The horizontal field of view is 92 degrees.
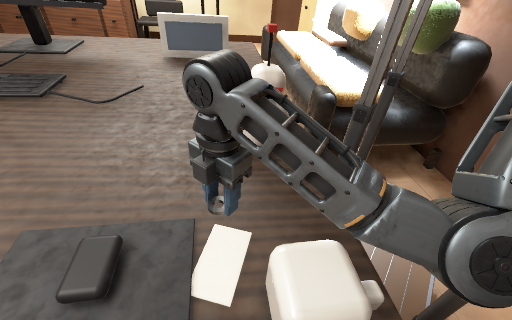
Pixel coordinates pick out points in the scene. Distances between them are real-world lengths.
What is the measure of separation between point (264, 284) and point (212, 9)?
5150mm

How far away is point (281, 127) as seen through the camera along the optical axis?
0.897 feet

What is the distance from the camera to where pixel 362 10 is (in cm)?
235.0

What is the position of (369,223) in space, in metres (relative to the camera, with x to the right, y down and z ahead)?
(0.124, 0.069, 0.272)

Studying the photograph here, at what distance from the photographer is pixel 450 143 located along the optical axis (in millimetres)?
2029

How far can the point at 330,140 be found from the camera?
0.310m

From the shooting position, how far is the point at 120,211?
2.162 feet

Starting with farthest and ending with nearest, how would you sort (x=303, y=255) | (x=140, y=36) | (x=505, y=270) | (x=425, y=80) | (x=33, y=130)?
1. (x=140, y=36)
2. (x=425, y=80)
3. (x=33, y=130)
4. (x=303, y=255)
5. (x=505, y=270)

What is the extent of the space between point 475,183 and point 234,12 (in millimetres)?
5258

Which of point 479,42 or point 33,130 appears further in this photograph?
point 479,42

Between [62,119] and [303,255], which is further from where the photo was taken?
[62,119]

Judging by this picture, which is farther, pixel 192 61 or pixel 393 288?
pixel 393 288

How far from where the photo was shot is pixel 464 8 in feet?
6.149

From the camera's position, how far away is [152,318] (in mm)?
462

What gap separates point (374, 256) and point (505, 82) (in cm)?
147.3

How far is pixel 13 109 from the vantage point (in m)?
1.029

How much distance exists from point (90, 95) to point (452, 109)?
2.507 m

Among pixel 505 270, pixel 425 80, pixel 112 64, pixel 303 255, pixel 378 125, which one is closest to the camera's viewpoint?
pixel 505 270

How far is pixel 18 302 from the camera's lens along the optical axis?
46.8 centimetres

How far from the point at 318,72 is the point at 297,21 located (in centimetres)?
370.2

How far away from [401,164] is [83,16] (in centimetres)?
446.7

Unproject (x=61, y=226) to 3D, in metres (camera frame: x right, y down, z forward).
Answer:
(-0.479, 0.164, 0.612)

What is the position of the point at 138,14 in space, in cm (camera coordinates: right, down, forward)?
(-212.0, -262.5, 448.0)
